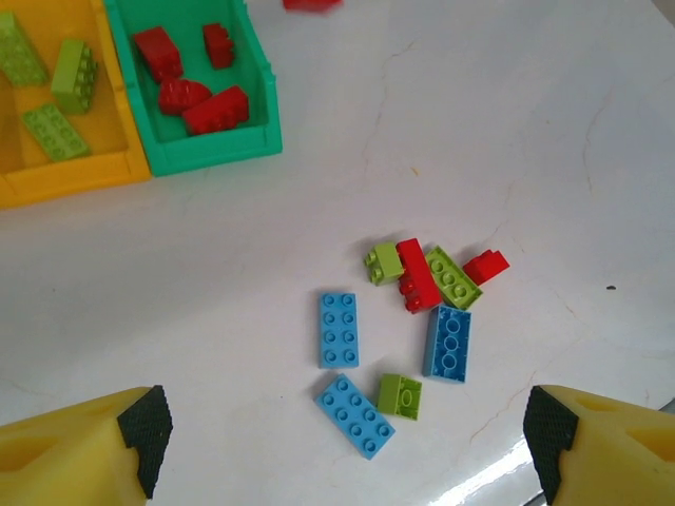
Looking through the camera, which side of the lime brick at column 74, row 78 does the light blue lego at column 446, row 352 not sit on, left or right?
Left.
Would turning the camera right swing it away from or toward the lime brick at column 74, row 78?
Away from.
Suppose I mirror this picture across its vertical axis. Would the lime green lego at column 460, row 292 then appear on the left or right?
Left.
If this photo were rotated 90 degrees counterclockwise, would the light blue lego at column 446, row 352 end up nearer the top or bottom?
Top.
